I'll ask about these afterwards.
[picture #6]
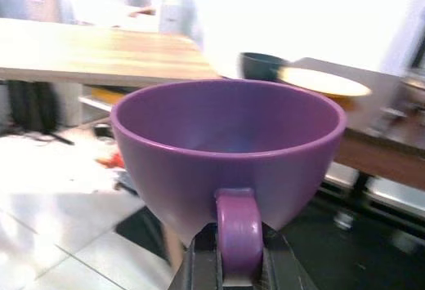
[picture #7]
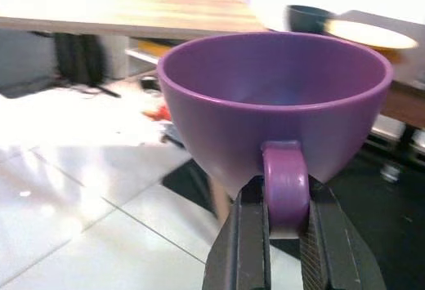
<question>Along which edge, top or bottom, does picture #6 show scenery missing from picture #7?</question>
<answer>top</answer>
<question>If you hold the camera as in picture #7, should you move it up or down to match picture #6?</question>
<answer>up</answer>
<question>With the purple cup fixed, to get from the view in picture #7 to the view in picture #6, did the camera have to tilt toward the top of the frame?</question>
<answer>yes</answer>
